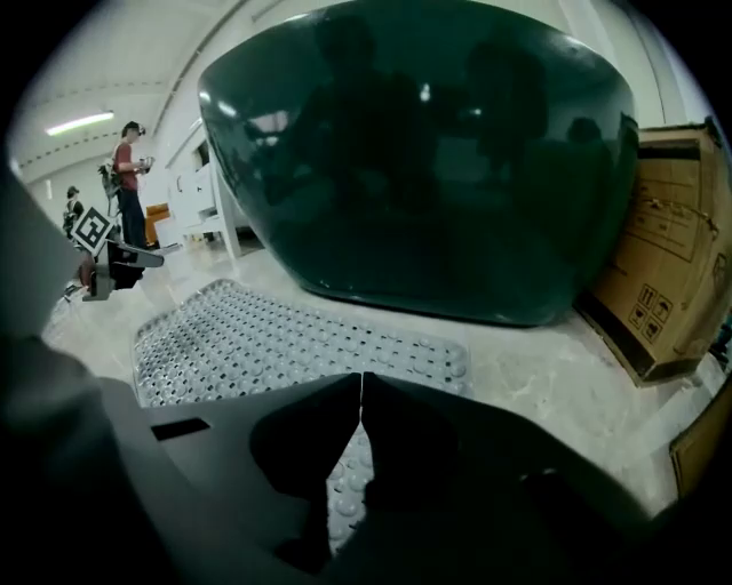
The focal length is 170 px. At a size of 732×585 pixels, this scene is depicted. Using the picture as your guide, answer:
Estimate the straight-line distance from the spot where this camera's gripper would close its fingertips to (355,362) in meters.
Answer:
0.155

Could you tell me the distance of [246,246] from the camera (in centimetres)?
101.2

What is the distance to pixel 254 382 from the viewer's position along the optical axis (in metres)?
0.210

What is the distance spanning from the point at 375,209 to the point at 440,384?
0.278m

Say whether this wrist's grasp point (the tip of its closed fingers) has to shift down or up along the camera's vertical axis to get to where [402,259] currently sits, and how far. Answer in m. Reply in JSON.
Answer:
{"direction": "up", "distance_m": 0.106}

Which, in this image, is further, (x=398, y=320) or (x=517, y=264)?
(x=398, y=320)

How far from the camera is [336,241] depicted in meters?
0.317

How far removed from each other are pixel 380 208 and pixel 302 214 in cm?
15.2

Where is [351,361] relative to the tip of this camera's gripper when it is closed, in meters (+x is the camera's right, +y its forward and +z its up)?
(-0.016, 0.146, -0.056)

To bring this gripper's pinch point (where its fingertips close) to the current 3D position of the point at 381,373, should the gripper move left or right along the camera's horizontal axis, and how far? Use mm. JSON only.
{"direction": "right", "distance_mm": 28}

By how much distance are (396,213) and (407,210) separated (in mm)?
18

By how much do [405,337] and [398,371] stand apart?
0.241ft

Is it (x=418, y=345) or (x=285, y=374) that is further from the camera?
(x=418, y=345)

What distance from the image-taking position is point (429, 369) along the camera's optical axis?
23.7 centimetres

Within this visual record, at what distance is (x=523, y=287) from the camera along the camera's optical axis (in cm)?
24.8

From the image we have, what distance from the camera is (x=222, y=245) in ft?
3.759

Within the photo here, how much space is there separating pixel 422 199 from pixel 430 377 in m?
0.258

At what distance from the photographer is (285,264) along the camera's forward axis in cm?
41.6

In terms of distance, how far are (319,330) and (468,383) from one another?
0.264 m

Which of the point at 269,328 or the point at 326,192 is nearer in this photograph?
the point at 326,192

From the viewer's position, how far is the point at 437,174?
7.85 inches

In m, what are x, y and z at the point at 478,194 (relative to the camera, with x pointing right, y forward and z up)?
(0.155, 0.197, 0.132)

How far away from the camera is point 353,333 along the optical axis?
30.8cm

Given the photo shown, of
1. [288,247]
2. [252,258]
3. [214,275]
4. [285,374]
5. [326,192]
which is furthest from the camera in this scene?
[252,258]

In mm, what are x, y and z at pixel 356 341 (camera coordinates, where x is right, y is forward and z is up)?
(-18, 290, -88)

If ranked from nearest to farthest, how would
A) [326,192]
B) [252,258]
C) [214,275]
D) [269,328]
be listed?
[326,192] < [269,328] < [214,275] < [252,258]

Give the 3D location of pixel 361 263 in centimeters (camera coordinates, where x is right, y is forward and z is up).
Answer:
(-0.9, 32.9, 5.1)
